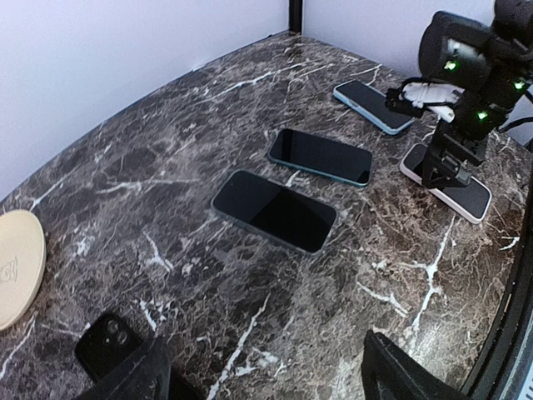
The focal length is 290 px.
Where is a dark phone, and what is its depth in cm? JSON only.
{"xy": [326, 157], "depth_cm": 39.7}
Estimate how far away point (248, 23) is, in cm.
65.1
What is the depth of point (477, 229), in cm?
32.0
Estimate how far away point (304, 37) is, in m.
0.679
